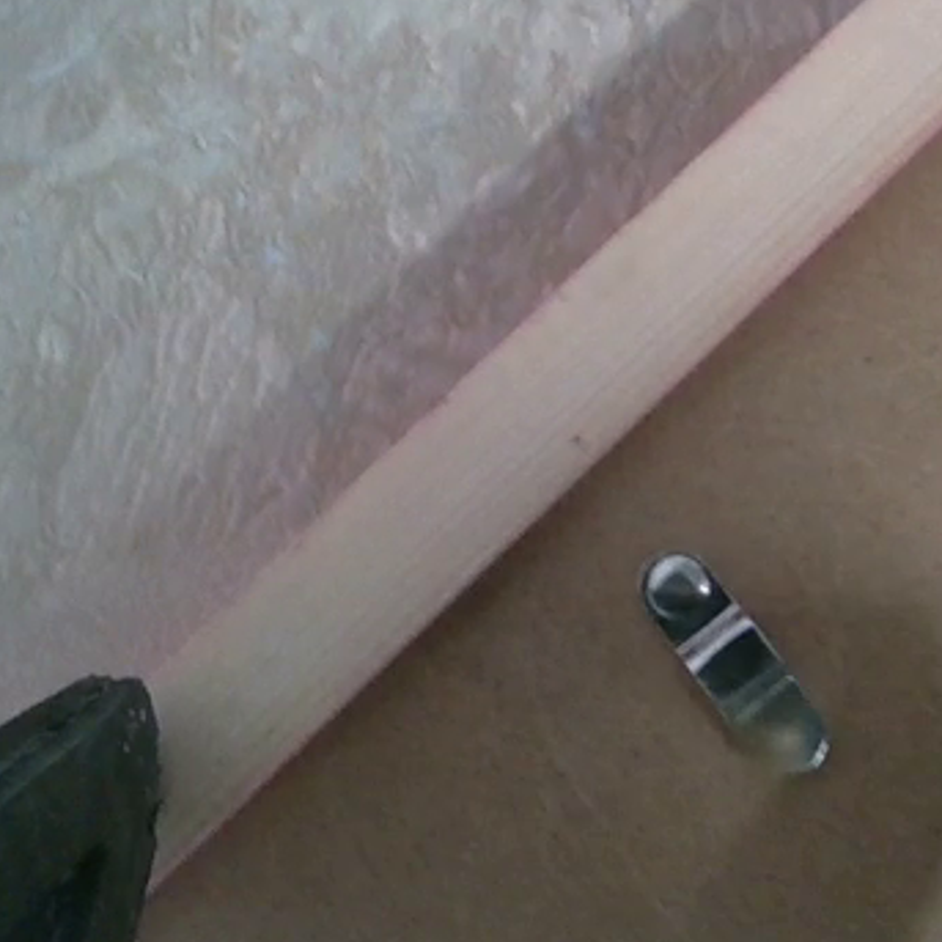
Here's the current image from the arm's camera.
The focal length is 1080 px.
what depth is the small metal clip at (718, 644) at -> About 10.9 cm.
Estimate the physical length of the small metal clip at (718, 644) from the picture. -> About 2.6 cm.
